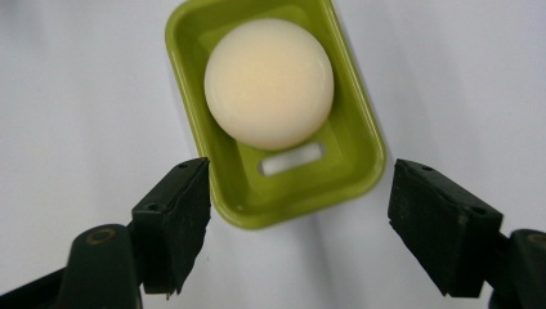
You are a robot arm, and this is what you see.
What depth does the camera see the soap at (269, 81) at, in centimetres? 13.4 cm
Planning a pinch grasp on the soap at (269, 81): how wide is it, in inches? 2.6 in
